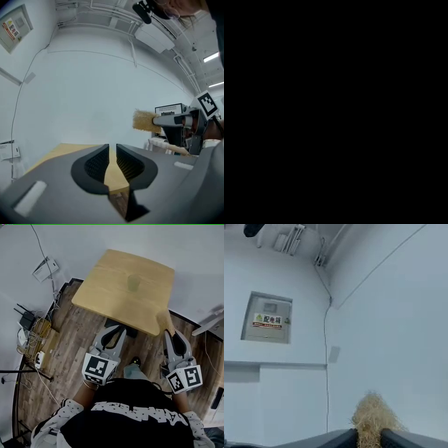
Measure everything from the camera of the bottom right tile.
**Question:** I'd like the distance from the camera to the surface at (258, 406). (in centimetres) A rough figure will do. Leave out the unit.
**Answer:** 117

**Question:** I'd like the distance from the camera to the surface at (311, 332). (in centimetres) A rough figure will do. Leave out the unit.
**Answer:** 164

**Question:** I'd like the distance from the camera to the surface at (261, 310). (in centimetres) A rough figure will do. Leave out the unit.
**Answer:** 154

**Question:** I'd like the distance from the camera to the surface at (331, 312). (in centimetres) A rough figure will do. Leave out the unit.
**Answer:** 181

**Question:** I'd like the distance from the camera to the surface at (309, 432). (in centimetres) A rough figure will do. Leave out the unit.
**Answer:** 119

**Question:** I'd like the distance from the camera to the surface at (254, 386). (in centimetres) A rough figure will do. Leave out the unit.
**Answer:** 124

